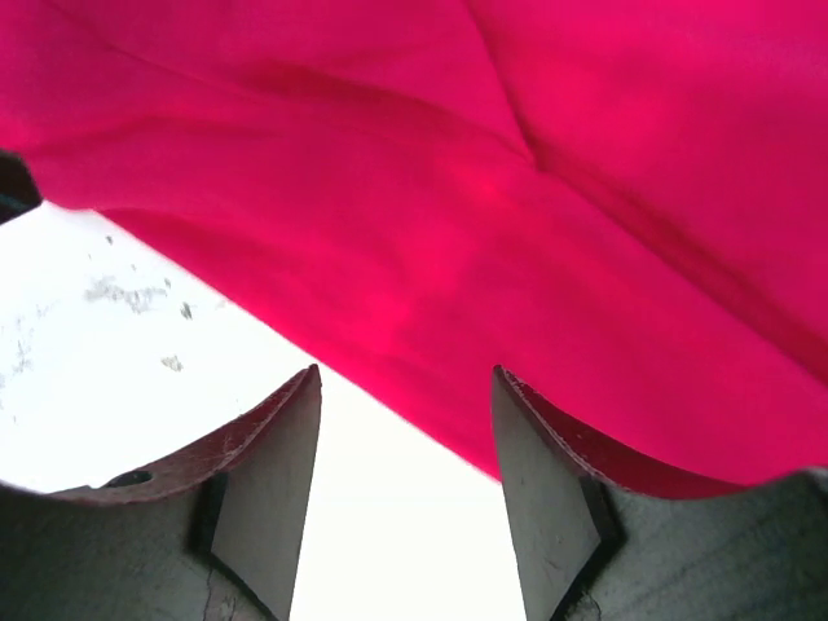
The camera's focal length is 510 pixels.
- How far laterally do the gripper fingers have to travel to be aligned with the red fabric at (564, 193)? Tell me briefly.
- That's 58 mm to the right.
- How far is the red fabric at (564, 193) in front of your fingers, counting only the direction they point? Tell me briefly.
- Something like 69 mm.
